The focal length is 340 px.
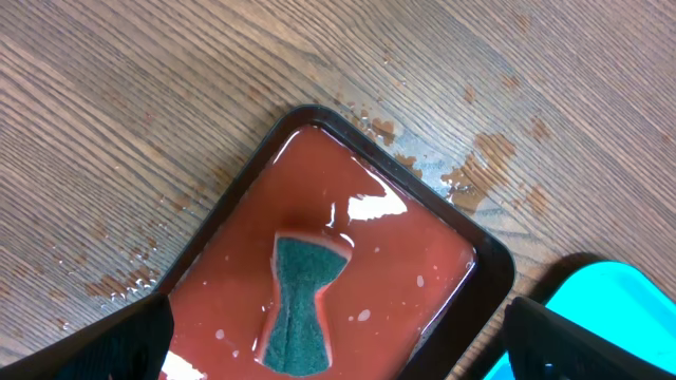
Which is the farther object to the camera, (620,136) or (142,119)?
(620,136)

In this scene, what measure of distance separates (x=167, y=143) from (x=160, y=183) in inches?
1.10

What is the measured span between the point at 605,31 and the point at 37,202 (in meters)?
0.434

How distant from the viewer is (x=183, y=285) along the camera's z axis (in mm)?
239

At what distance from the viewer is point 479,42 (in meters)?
0.257

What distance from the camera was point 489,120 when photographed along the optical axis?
0.859 feet

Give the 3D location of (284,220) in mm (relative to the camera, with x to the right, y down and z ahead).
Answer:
(-39, 21, 245)

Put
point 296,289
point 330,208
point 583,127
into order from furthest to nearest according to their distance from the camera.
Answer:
point 583,127
point 330,208
point 296,289

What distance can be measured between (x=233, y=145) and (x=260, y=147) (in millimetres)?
20

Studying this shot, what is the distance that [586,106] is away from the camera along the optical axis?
271mm

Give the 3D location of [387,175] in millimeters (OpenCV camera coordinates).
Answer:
(35, -11, 251)

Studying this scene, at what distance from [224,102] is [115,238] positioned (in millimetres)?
119

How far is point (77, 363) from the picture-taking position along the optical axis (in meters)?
0.062

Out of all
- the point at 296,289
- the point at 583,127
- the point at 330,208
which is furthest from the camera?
the point at 583,127

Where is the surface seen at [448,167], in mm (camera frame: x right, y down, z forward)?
(83, -18, 260)

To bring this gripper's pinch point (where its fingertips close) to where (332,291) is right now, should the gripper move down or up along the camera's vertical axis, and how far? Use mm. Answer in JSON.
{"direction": "down", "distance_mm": 41}

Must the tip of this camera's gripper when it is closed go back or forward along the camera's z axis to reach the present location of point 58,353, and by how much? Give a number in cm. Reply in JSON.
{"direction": "back", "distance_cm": 3.4}

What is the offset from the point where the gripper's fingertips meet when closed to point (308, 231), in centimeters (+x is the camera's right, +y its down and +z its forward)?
(-2.1, -0.4, 15.2)

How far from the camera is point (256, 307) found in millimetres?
247

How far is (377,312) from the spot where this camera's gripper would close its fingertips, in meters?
0.175

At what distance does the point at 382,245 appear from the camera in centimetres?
25.4

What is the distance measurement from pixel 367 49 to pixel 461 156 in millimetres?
106

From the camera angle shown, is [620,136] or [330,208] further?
[620,136]

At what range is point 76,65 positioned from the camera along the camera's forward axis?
0.224 meters

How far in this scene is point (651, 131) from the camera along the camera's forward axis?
0.279m

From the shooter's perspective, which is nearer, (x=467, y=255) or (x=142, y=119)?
(x=142, y=119)

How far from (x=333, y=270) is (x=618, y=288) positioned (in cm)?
23.8
